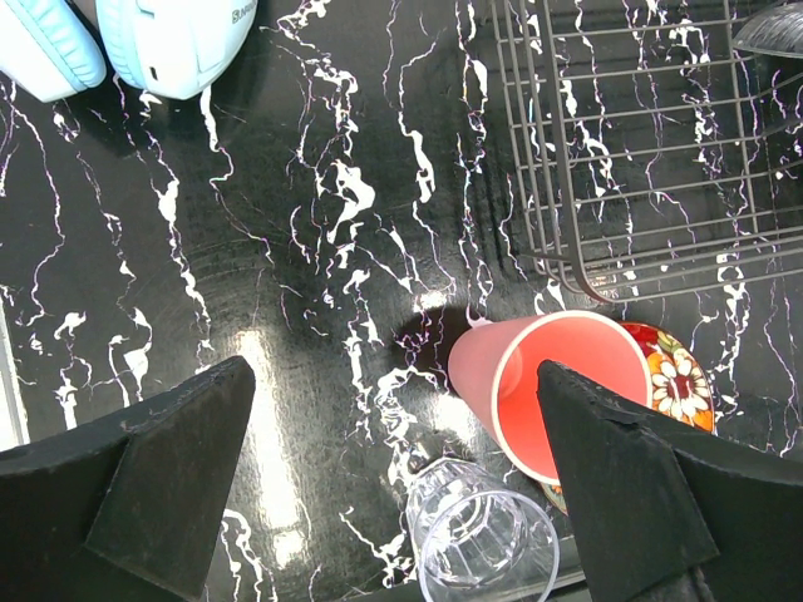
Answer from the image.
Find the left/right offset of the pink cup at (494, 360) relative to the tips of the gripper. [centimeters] Right: 4.8 centimeters
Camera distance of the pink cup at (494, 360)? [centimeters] 24.8 centimeters
